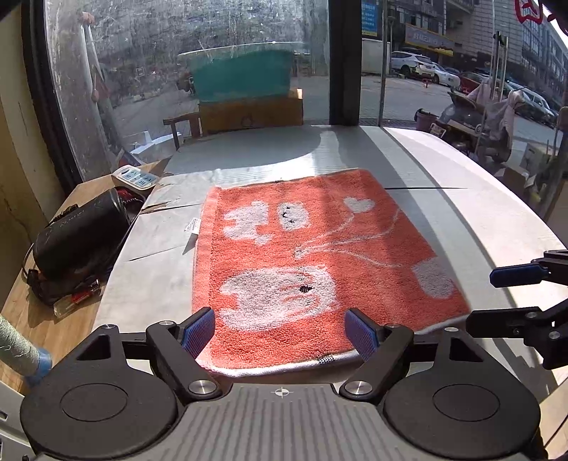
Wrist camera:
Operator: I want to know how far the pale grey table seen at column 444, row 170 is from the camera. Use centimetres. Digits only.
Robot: 41.7
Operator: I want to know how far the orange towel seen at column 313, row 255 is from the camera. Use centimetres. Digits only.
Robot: 25.3
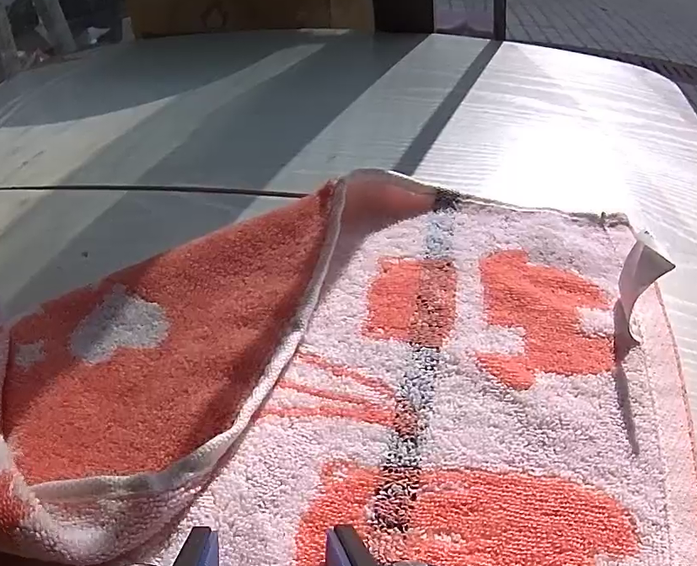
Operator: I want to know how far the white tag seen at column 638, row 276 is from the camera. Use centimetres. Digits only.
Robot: 24.0
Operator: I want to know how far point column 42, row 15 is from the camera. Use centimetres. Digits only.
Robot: 67.1
